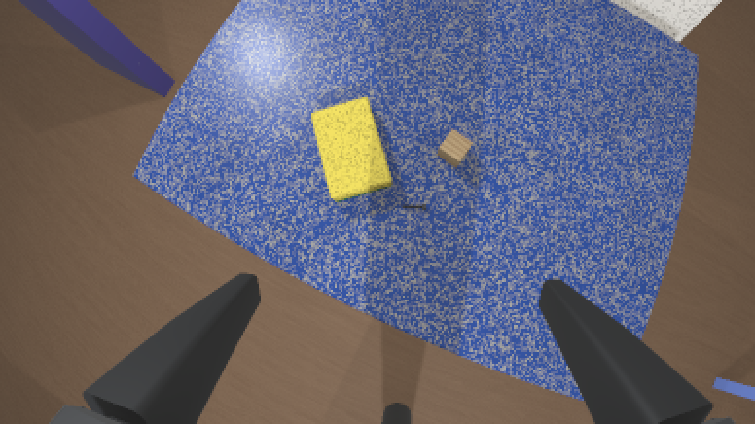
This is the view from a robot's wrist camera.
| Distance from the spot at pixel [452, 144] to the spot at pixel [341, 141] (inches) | 5 |
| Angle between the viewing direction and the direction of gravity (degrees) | 10 |
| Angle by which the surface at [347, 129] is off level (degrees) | 0 |
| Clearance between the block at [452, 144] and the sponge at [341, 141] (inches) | 2 |
